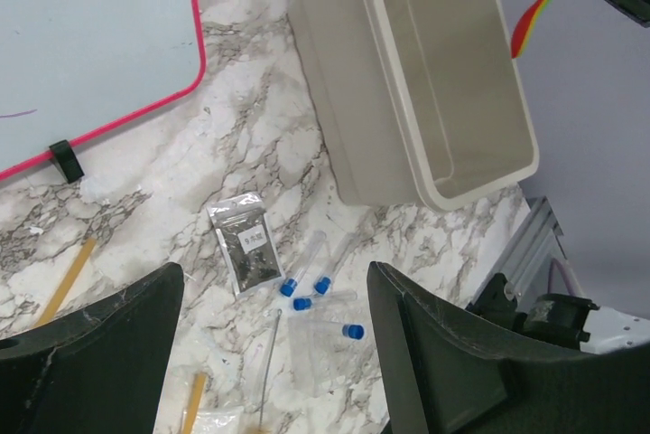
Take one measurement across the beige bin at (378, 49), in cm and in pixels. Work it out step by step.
Actual span: about 22.9 cm
Edge pixels: (319, 118), (514, 67)
Span in pixels = sqrt((514 - 319)^2 + (118 - 67)^2) = 202 px
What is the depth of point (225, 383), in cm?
36.9
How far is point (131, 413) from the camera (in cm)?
9.9
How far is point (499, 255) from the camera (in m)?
0.643
